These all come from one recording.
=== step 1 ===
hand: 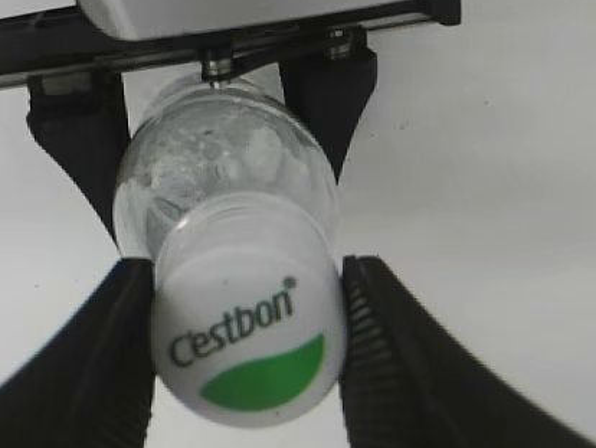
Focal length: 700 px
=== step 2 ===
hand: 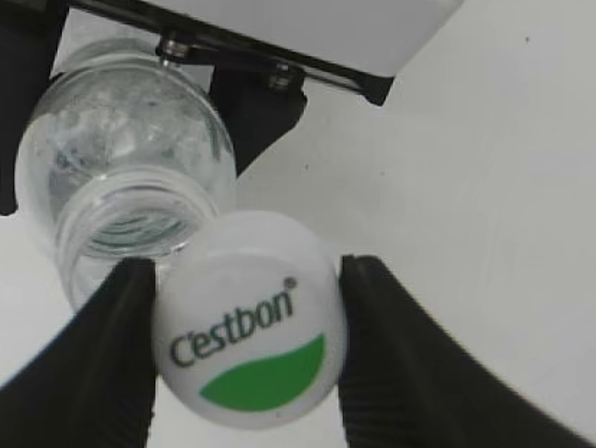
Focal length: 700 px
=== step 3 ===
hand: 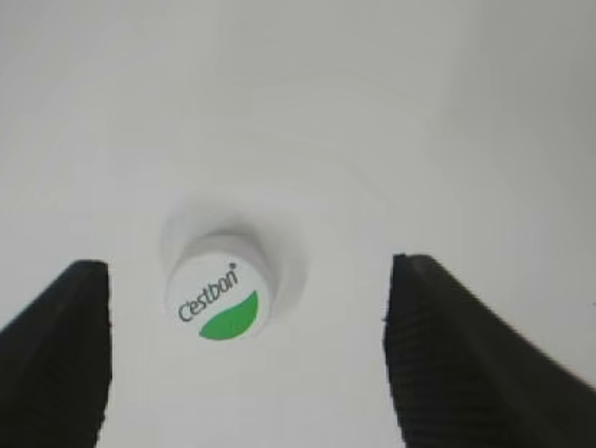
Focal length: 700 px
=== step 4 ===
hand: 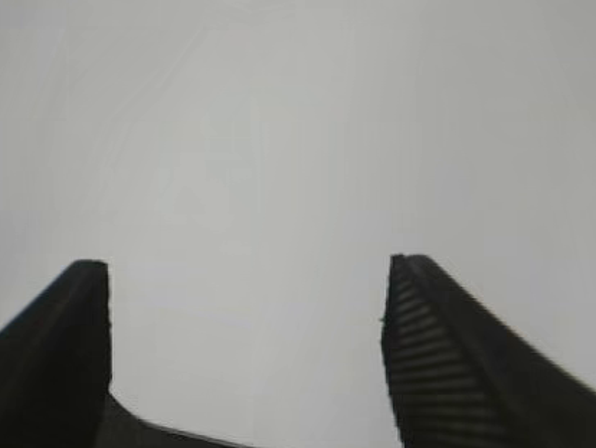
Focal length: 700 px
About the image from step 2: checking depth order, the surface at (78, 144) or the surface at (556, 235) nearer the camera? the surface at (78, 144)
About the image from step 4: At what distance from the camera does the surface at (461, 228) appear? 38.0 cm
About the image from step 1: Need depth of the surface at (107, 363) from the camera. 8.7 cm
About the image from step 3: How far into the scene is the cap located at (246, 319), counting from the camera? 20.2 cm
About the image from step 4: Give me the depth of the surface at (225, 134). 39.7 cm
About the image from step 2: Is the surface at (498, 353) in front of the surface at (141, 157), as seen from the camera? no
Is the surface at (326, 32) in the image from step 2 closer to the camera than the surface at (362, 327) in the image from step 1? no
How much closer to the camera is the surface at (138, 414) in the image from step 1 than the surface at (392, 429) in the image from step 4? 23.3 cm
